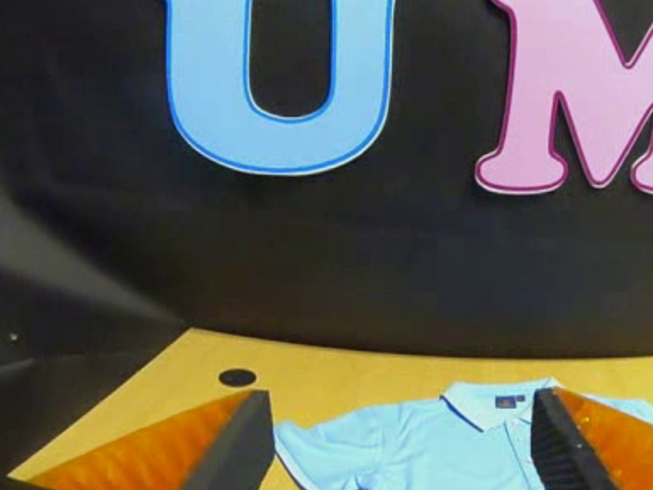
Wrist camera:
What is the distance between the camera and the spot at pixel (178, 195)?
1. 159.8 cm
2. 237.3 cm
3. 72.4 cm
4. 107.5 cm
3
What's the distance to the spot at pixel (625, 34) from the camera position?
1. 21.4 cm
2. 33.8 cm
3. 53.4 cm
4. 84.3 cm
3
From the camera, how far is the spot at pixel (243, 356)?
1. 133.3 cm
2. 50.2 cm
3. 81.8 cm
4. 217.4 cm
3
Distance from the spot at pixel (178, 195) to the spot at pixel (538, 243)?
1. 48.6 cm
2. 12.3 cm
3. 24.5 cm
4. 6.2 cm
1
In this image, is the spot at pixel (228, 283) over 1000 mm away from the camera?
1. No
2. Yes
1
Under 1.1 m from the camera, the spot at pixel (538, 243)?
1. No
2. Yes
2
